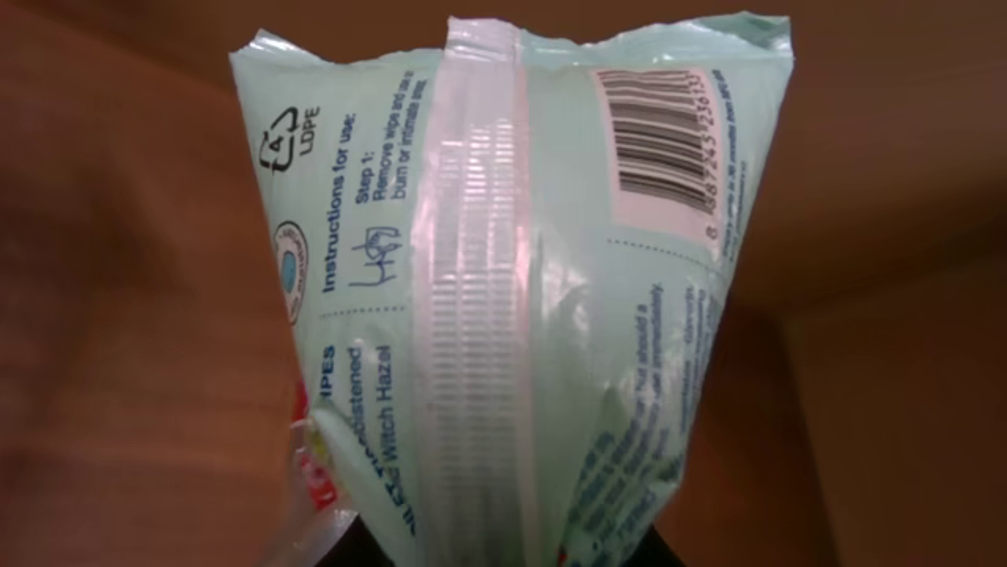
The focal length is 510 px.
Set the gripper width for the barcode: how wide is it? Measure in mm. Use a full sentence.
The breadth of the barcode is about 15 millimetres.
